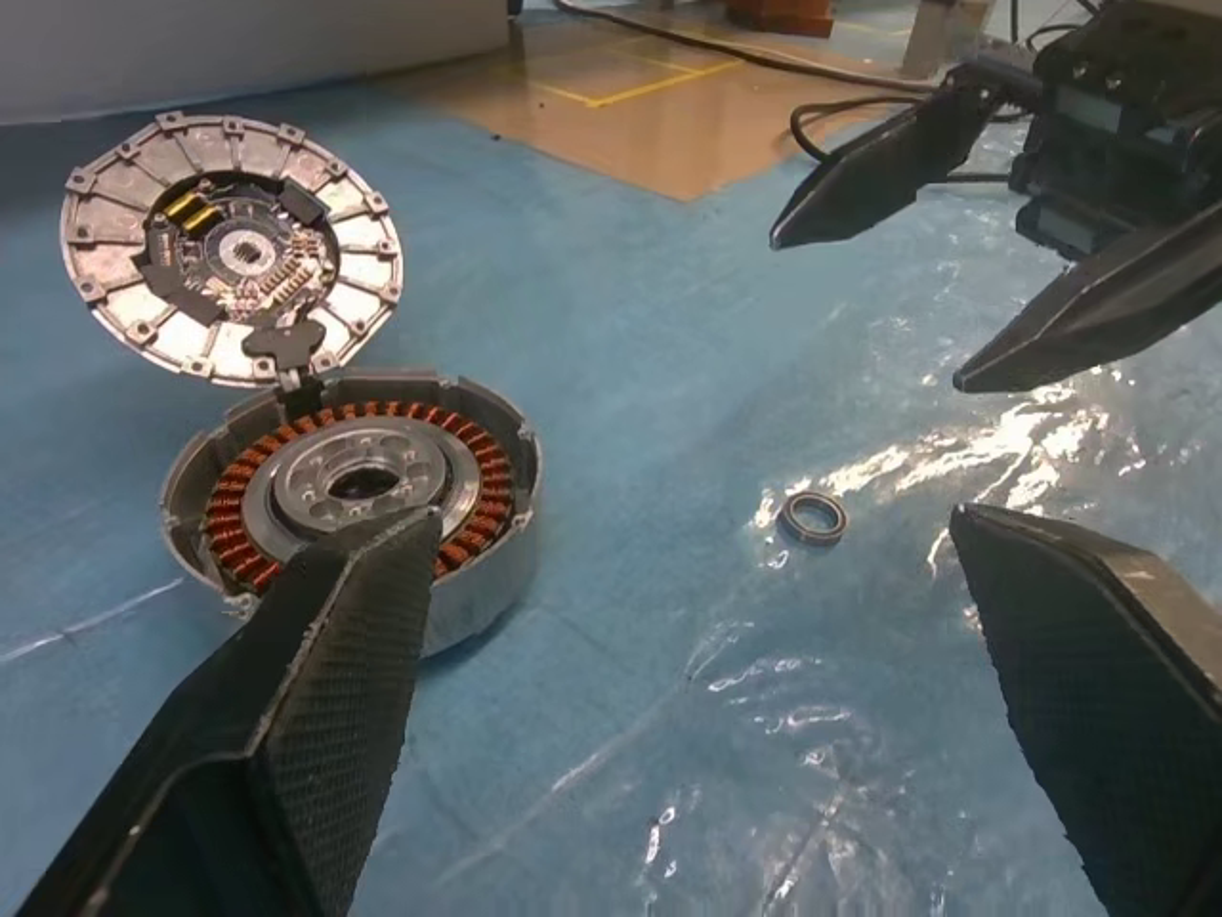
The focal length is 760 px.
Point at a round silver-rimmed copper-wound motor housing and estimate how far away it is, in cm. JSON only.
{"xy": [260, 486], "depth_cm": 19.6}
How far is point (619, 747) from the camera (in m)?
0.175
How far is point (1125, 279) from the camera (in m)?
0.159
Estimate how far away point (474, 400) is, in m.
0.224
